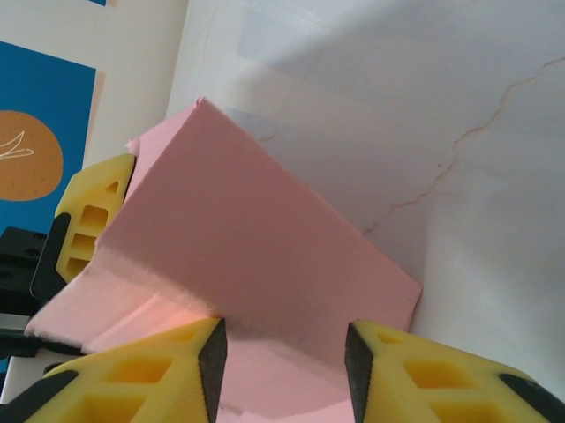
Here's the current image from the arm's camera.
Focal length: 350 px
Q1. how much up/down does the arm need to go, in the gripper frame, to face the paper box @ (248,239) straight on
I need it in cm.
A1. up by 2.5

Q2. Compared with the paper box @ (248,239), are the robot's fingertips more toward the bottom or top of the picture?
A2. bottom

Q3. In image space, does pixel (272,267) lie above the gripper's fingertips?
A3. yes

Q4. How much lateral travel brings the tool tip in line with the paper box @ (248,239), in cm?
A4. left by 1.0

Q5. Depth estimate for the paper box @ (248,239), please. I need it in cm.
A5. 9.1

